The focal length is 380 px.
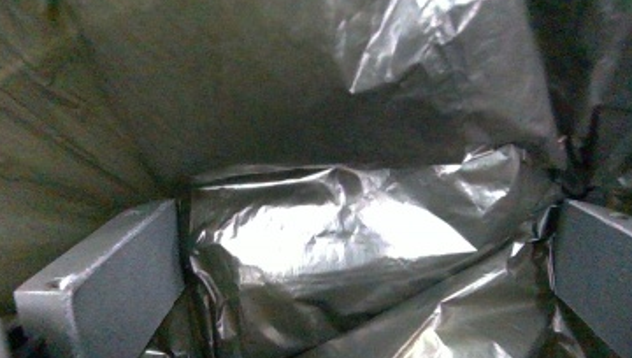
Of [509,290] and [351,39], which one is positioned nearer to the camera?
[351,39]

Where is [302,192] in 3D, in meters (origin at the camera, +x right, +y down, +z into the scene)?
(-0.003, 0.003, 0.092)

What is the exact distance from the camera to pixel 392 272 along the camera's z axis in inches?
3.51

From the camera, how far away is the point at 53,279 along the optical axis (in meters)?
0.060

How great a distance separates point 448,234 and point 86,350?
76 millimetres

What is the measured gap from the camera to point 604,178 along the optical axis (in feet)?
0.283

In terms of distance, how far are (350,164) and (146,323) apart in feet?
0.185

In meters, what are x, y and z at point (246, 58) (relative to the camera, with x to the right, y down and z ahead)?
(-0.013, -0.023, 0.074)

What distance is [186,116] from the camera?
8.2 cm

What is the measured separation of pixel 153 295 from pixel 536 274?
0.092m

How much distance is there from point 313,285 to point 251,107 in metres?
0.043

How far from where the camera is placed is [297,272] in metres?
0.089

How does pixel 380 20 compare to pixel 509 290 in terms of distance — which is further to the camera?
pixel 509 290

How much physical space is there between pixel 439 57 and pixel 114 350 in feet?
0.267

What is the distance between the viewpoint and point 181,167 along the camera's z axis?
8.9 cm

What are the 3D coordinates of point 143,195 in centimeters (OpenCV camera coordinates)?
(-4.1, 0.4, 9.2)

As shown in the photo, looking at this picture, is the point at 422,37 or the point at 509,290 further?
the point at 509,290

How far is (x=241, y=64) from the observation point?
75mm

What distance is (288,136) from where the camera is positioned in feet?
0.280

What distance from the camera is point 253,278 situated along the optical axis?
0.089 metres
